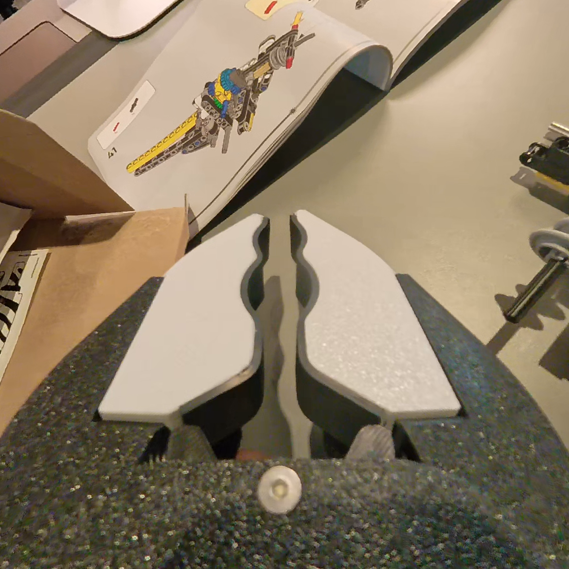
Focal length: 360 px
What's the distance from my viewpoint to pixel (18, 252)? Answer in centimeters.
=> 22.0 centimeters
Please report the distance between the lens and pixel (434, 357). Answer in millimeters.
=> 76 millimeters
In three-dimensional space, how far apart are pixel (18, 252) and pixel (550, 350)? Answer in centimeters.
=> 27.7 centimeters
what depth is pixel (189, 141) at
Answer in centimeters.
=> 20.4 centimeters
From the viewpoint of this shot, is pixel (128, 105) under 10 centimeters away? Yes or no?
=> no
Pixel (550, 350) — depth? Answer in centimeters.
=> 13.6 centimeters
